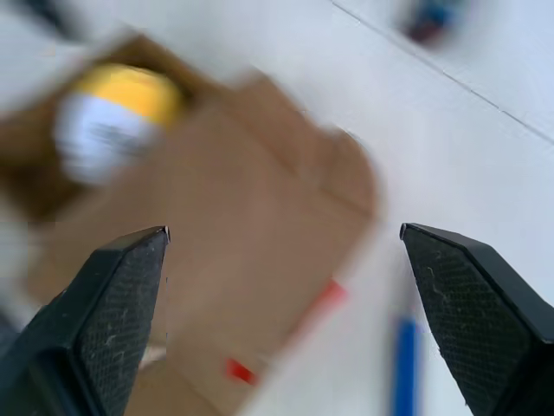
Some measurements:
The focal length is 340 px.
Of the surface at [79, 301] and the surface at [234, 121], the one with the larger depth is the surface at [234, 121].
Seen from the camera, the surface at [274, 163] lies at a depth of 9.1 inches.
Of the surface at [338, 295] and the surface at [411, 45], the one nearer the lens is the surface at [338, 295].
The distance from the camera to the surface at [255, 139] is 9.0 inches.
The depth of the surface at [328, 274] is 8.2 inches.
